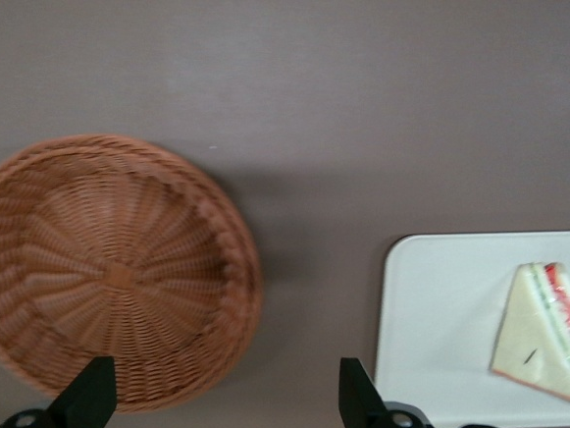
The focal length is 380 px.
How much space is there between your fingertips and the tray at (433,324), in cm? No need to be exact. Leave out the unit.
37
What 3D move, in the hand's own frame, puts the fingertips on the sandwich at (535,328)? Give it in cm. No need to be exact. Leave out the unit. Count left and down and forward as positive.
-33, 9, 26
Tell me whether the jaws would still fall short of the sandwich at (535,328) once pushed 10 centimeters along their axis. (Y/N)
Y
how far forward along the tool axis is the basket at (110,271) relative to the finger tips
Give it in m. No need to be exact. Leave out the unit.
0.24
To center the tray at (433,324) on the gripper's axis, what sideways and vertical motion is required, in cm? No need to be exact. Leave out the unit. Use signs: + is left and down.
-22, 9
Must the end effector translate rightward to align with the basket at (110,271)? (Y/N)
N
